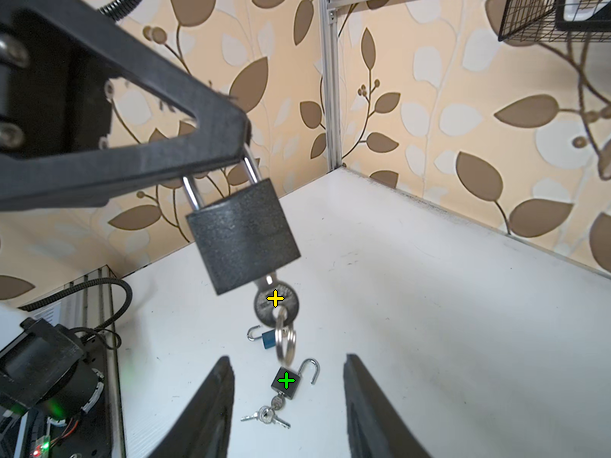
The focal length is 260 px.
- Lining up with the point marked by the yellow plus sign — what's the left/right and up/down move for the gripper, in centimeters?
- Left: 0.4 centimetres, then up: 2.4 centimetres
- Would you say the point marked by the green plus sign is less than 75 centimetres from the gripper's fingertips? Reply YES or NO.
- YES
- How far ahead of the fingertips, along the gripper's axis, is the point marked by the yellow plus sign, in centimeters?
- 0.8 centimetres
